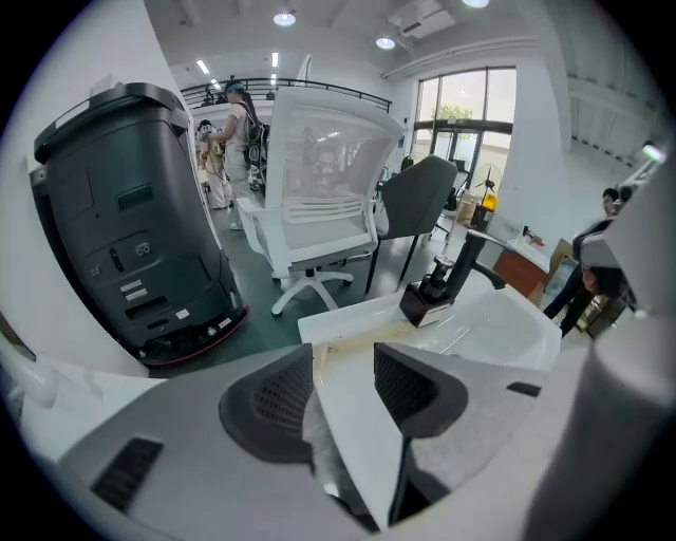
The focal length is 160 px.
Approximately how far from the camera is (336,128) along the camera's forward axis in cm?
33.4

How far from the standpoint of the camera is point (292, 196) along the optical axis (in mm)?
445

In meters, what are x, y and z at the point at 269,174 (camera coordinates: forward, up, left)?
(0.367, 0.246, 0.187)

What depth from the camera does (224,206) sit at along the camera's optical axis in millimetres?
2419

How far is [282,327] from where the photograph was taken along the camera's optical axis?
0.72 m

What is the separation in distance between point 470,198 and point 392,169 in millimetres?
2805

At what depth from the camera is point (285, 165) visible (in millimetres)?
365

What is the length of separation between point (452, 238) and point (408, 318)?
100.75 inches

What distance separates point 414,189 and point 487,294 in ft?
1.59

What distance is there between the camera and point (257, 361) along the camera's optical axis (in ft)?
0.20

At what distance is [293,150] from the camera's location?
1.120 feet

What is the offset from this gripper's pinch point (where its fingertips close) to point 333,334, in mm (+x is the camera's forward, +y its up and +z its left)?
(146, -59, 20)

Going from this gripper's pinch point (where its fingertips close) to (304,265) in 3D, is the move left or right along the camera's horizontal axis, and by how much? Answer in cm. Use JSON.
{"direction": "left", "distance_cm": 12.7}

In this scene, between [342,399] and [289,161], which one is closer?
[342,399]

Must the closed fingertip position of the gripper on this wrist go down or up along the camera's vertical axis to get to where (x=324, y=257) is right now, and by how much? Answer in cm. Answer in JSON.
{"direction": "up", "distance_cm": 9.0}

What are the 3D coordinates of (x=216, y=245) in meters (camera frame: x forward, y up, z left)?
(0.693, 0.113, 0.638)

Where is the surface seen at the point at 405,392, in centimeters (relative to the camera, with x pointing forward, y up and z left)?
(6.0, -5.8, -3.0)

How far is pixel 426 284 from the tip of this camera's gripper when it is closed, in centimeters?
20.7

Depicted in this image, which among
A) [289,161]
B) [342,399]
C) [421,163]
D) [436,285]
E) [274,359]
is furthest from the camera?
[421,163]

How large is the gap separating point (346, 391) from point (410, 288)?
204 millimetres

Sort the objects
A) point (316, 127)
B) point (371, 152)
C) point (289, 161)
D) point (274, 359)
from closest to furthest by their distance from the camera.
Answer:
point (274, 359), point (316, 127), point (289, 161), point (371, 152)

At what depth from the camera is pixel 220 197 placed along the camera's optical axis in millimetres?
2263

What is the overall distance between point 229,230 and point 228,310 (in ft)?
4.51

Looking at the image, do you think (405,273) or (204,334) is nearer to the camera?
(204,334)

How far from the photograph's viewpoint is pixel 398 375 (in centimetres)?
6.6

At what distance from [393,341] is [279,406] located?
237 millimetres

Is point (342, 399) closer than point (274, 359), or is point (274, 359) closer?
point (274, 359)
